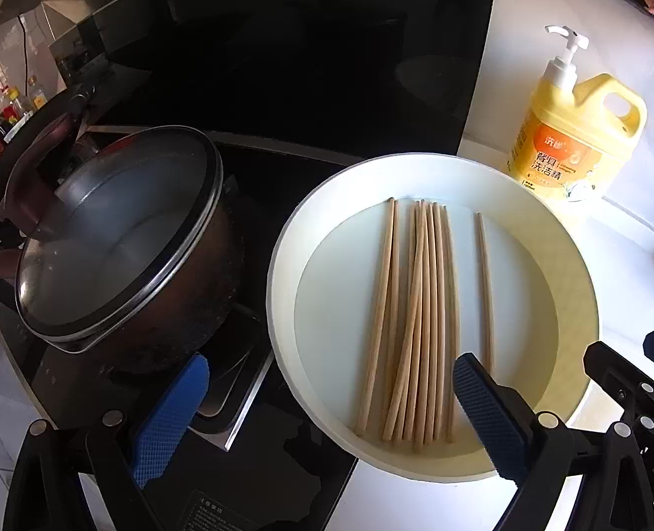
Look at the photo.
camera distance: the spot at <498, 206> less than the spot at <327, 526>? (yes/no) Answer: no
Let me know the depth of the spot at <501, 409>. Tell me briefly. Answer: Maybe 2.7 inches.
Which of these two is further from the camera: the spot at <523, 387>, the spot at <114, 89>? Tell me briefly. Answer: The spot at <114, 89>.
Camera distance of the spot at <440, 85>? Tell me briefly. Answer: 10.1 inches, roughly.
